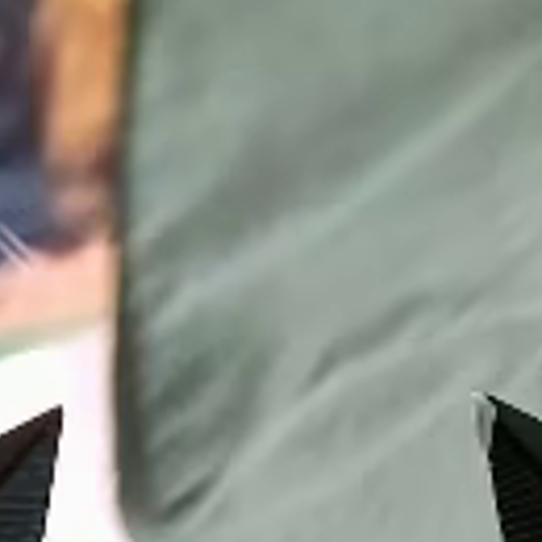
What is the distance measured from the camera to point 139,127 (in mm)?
165

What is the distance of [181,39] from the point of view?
16.1cm

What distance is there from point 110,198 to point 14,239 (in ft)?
0.059

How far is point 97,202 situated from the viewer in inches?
6.60

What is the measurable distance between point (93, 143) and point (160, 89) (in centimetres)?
1.4

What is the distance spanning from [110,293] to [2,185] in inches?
1.39

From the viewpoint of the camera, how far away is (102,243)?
17.3cm

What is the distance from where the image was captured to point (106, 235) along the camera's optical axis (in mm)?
173

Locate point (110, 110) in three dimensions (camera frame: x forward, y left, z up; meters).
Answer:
(0.159, 0.025, 0.025)

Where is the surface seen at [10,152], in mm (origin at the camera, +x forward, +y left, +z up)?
(150, 39, 18)

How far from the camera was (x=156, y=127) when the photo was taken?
16.7 centimetres

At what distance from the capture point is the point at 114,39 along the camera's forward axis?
0.152 meters

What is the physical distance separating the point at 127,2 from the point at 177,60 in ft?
0.050

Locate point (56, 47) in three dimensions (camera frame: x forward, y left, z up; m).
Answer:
(0.146, 0.031, 0.032)

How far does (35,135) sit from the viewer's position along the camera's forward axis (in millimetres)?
152

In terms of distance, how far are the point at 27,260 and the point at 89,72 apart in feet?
0.109

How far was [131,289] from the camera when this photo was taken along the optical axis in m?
0.185
